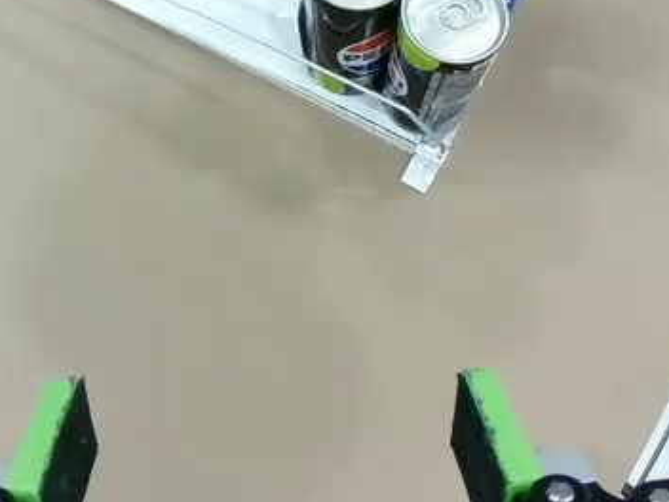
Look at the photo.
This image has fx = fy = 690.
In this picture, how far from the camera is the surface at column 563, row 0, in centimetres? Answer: 44.3 cm.
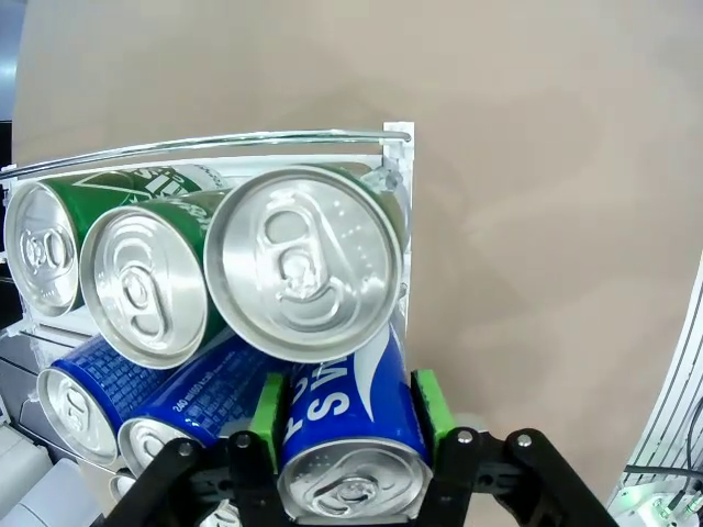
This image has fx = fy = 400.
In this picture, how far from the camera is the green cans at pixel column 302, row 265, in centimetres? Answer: 9.9 cm.
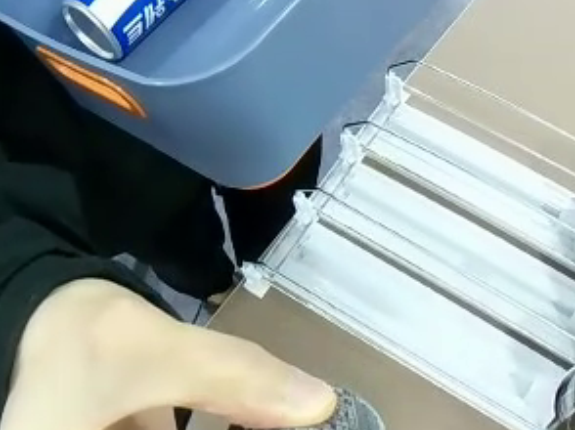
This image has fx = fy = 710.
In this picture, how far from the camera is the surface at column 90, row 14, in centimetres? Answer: 39.5 cm.
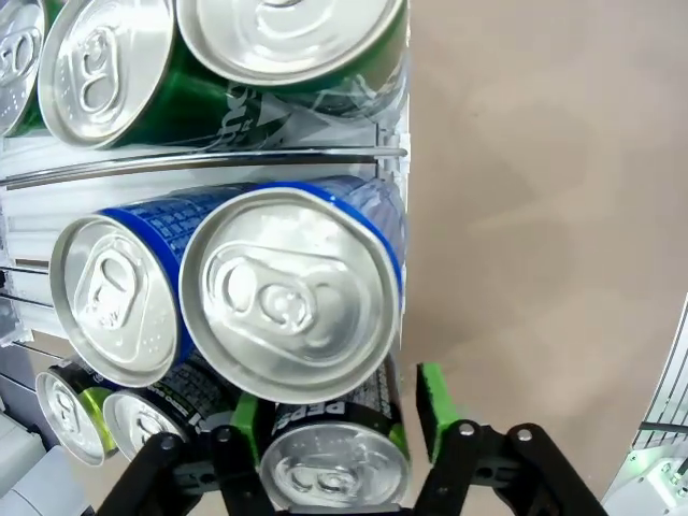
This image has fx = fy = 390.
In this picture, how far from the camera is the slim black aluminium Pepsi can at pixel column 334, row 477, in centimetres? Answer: 10.3 cm.
